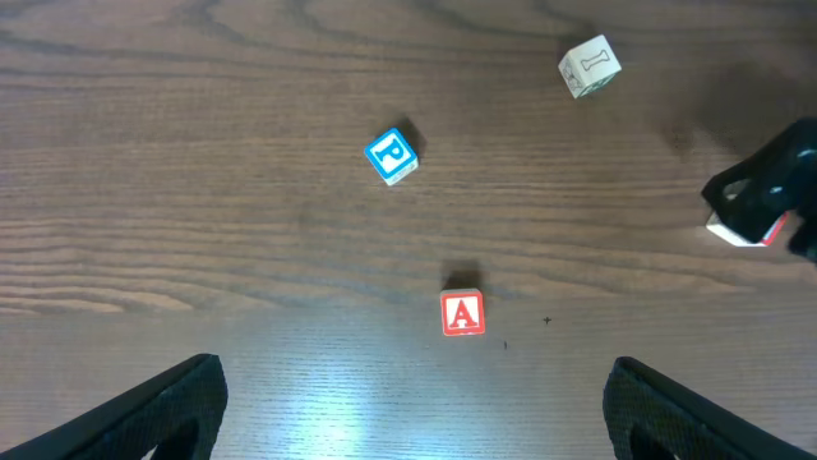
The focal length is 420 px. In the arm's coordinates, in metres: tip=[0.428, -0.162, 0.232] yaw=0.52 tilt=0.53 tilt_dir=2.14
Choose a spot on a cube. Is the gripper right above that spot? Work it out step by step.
Cube: pixel (461, 300)
Spot straight below the gripper: (418, 293)
Gap right in the image ≈ 0.032 m
Gap up in the image ≈ -0.002 m
Image right, in the arm's axes = (cos(yaw), sin(yaw)) = (cos(0.52), sin(0.52)) = (0.868, 0.497)
Image up, in the arm's axes = (-sin(yaw), cos(yaw)) = (-0.497, 0.868)
Move = gap right * image right + gap up * image up = 0.032 * (0.868, 0.497) + (-0.002) * (-0.497, 0.868) = (0.029, 0.014) m
New position = tip + move = (0.428, -0.162) + (0.029, 0.014) = (0.457, -0.148) m
Distance to move = sqrt(0.029^2 + 0.014^2) = 0.032 m
Lined up (within 0.02 m)? 0.032 >= 0.02, so no
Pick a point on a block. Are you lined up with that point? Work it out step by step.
Block: pixel (589, 65)
Spot straight below the gripper: (418, 293)
Gap right in the image ≈ 0.124 m
Gap up in the image ≈ 0.170 m
Image right, in the arm's axes = (cos(yaw), sin(yaw)) = (cos(0.52), sin(0.52)) = (0.868, 0.497)
Image up, in the arm's axes = (-sin(yaw), cos(yaw)) = (-0.497, 0.868)
Move = gap right * image right + gap up * image up = 0.124 * (0.868, 0.497) + 0.170 * (-0.497, 0.868) = (0.023, 0.209) m
New position = tip + move = (0.428, -0.162) + (0.023, 0.209) = (0.451, 0.047) m
Distance to move = sqrt(0.023^2 + 0.209^2) = 0.210 m
Lined up (within 0.02 m)? 0.210 >= 0.02, so no
